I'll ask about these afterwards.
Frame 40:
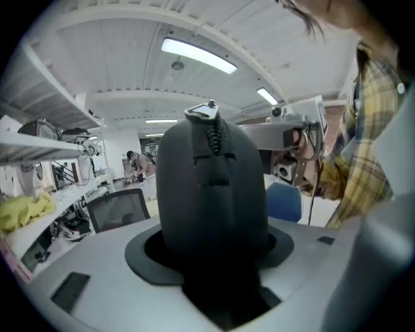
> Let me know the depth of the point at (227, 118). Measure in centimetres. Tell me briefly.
Depth: 492 centimeters.
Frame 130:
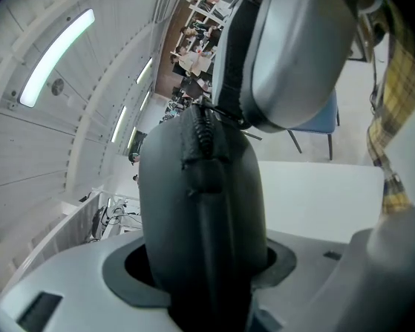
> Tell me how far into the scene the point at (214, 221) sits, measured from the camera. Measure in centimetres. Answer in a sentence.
I'd estimate 5 centimeters.
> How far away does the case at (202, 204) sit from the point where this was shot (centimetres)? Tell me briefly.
About 5 centimeters.
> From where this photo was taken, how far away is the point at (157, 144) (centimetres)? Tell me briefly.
Looks like 6 centimeters.
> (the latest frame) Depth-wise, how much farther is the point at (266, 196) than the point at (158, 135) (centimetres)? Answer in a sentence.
It's 40 centimeters deeper.
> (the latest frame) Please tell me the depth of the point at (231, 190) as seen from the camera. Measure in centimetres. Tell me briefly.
5 centimeters or so.
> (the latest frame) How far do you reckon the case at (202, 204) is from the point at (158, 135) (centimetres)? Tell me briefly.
roughly 5 centimeters
